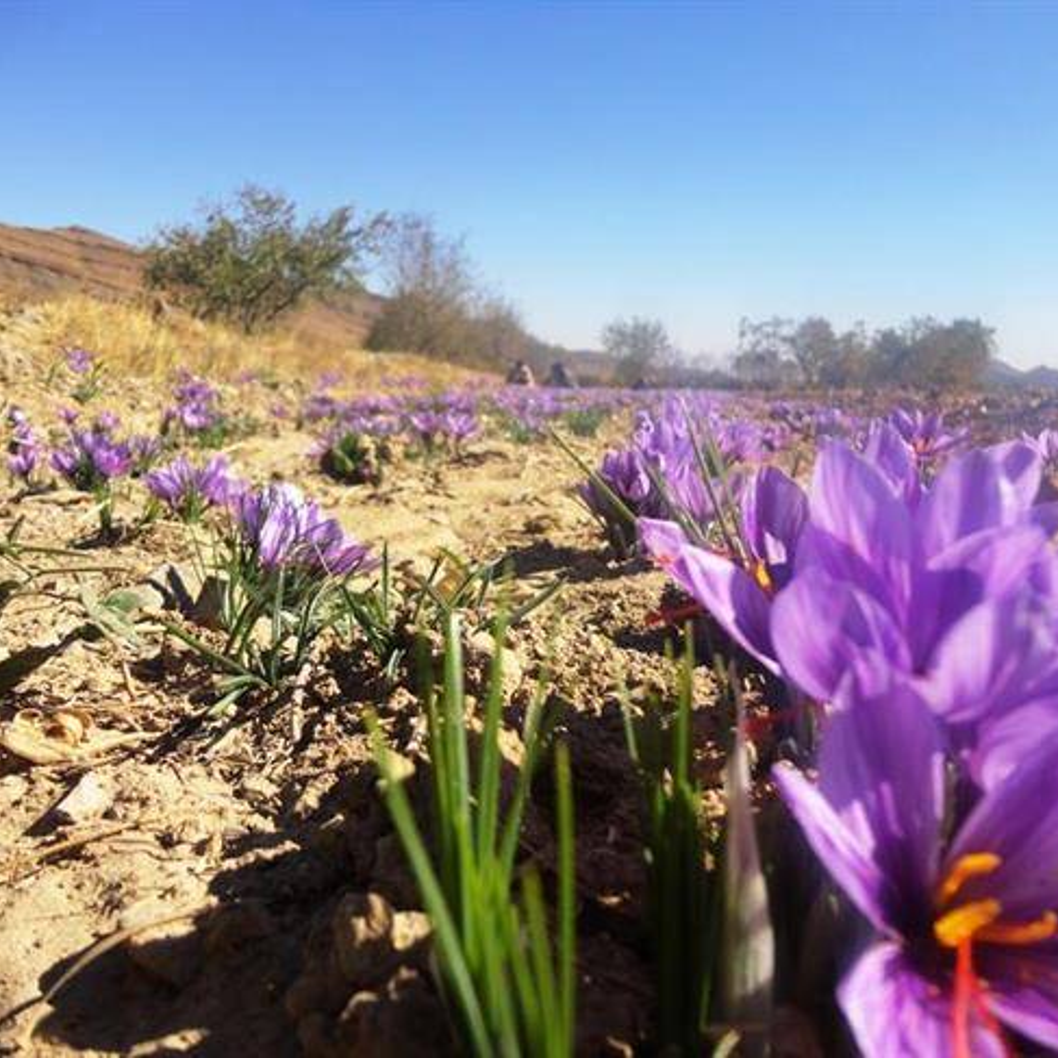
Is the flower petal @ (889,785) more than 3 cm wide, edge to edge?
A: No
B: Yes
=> A: No
